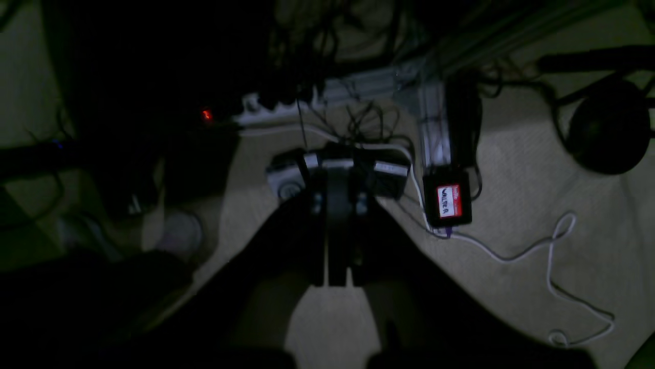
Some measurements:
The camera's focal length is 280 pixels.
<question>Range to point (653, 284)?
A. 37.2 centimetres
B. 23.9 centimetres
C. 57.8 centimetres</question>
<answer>A.</answer>
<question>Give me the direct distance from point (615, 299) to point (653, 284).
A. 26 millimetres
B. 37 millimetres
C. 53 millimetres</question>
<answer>C.</answer>
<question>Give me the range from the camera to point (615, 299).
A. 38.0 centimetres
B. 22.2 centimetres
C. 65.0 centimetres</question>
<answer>A.</answer>
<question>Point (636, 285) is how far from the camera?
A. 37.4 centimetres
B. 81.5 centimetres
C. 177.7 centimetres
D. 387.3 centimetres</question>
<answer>A.</answer>
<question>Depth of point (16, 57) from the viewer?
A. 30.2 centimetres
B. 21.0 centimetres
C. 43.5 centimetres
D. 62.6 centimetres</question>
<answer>A.</answer>
